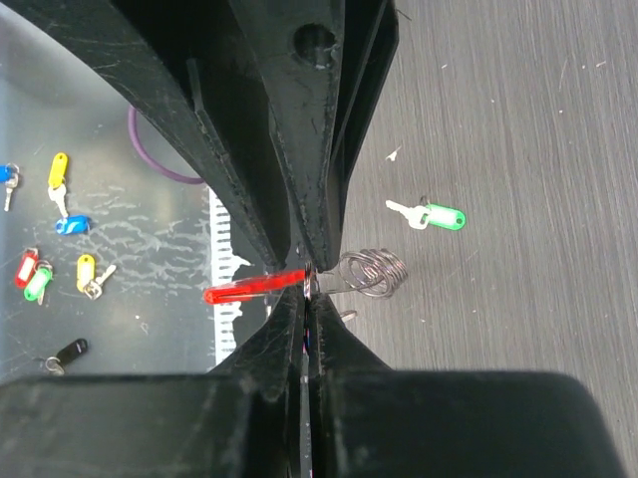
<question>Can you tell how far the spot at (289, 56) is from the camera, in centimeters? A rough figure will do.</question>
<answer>8</answer>
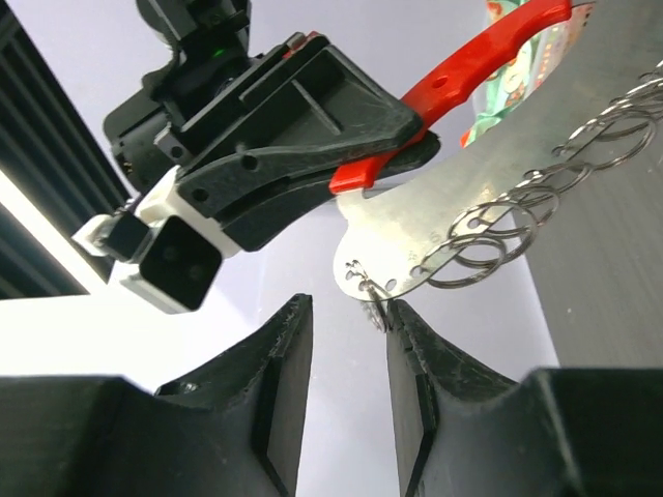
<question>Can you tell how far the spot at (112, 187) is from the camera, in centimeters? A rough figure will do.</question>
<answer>306</answer>
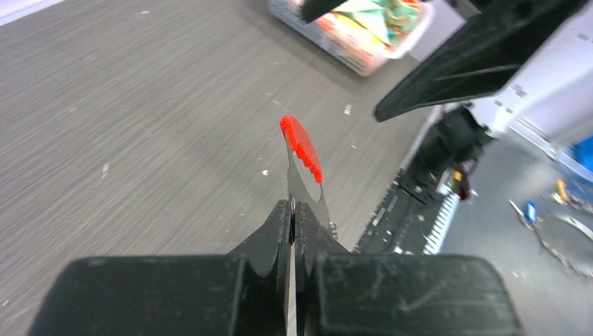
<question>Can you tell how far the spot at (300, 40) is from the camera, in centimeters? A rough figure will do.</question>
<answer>68</answer>
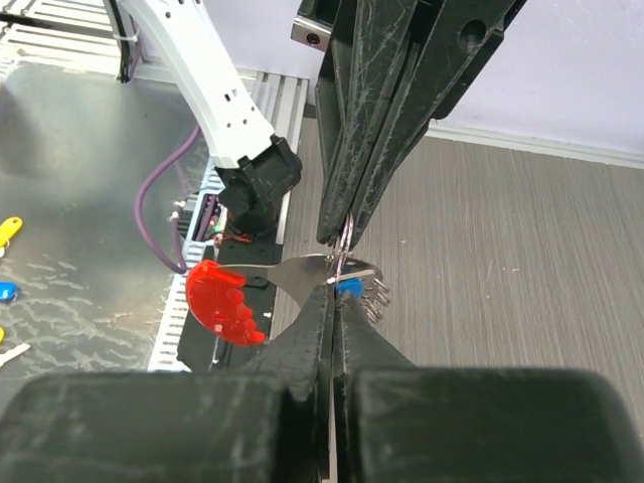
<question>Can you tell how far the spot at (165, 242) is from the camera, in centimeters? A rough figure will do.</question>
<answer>58</answer>
